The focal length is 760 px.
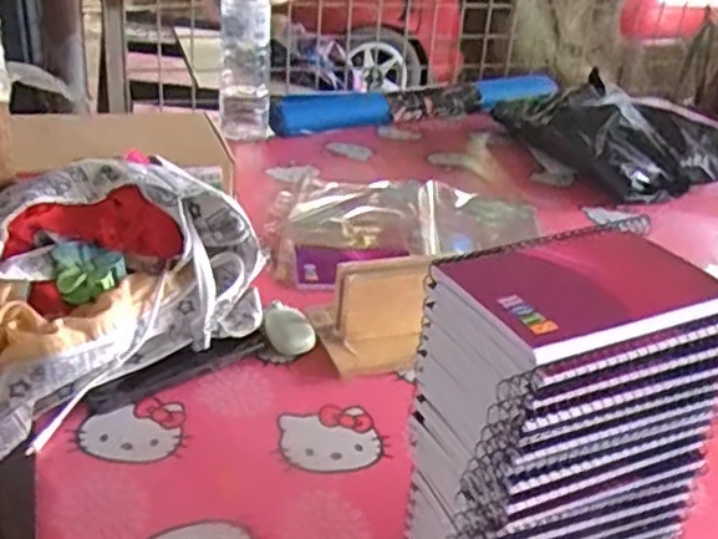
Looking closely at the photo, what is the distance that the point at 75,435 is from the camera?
576mm

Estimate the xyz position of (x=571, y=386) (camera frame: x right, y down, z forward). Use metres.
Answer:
(0.093, 0.051, 0.344)

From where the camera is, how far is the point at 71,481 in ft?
1.786

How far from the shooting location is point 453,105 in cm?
137.6

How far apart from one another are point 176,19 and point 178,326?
97.8 cm

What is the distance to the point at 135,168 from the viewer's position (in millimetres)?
657

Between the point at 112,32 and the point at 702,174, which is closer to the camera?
the point at 702,174

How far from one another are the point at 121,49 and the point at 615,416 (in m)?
1.183

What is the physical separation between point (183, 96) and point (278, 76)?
178 millimetres

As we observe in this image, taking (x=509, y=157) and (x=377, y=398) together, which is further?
(x=509, y=157)

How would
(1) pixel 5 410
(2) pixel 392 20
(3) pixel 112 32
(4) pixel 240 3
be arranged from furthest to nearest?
(2) pixel 392 20, (3) pixel 112 32, (4) pixel 240 3, (1) pixel 5 410

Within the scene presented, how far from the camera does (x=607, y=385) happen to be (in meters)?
0.357

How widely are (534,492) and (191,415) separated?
320 millimetres

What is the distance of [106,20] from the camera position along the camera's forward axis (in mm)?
1215

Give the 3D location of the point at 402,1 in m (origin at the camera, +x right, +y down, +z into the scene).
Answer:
(0.080, -0.497, 1.417)

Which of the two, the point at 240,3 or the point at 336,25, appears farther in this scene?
the point at 336,25

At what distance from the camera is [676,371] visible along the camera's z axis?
37.8cm

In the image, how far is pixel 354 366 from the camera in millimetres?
676

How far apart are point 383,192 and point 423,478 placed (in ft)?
2.020

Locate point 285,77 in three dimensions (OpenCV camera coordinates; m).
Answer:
(-0.137, -0.355, 1.402)

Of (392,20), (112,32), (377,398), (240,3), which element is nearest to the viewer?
(377,398)

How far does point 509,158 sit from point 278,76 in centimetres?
45.9

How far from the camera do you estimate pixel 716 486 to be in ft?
1.928
